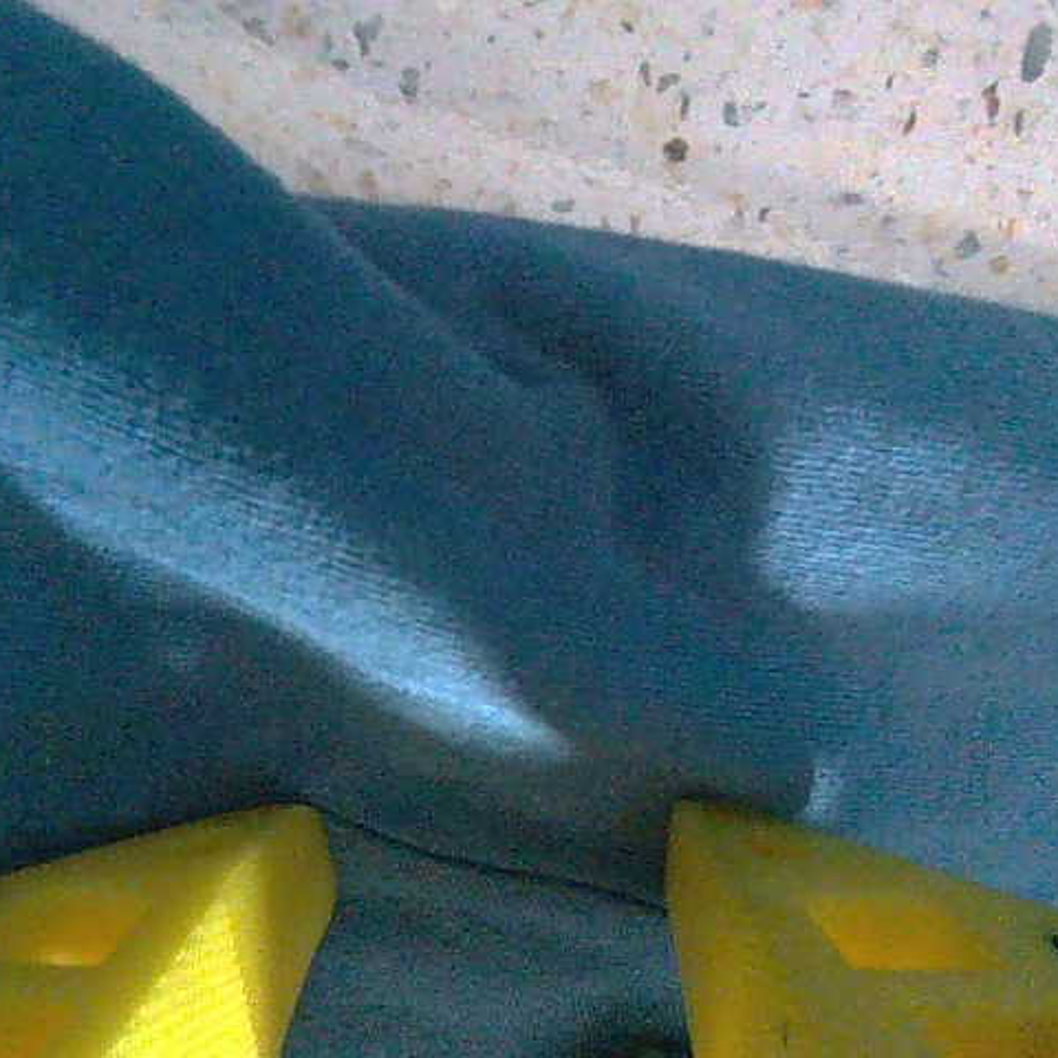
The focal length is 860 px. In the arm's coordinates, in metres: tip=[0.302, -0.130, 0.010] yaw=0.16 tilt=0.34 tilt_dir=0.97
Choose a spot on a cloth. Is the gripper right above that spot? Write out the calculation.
Cloth: pixel (201, 490)
Going straight down, the gripper lands at: (478, 835)
Offset right in the picture ≈ -0.026 m
Offset up in the picture ≈ 0.041 m
Picture right, in the arm's axes = (cos(yaw), sin(yaw)) = (cos(0.16), sin(0.16)) = (0.987, 0.159)
Picture up, in the arm's axes = (-sin(yaw), cos(yaw)) = (-0.159, 0.987)
Move = offset right × picture right + offset up × picture up = -0.026 × (0.987, 0.159) + 0.041 × (-0.159, 0.987) = (-0.032, 0.036) m
New position = tip + move = (0.302, -0.130) + (-0.032, 0.036) = (0.270, -0.094) m
Length of the move = √((-0.032)² + 0.036²) = 0.048 m
Lined up (within 0.02 m)? 0.048 ≥ 0.02, so no
